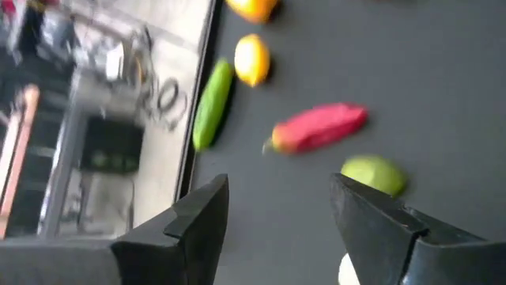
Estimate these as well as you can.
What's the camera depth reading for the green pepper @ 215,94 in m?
roughly 0.439 m
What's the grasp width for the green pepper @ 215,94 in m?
roughly 0.044 m
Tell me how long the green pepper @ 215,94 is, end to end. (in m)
roughly 0.167 m
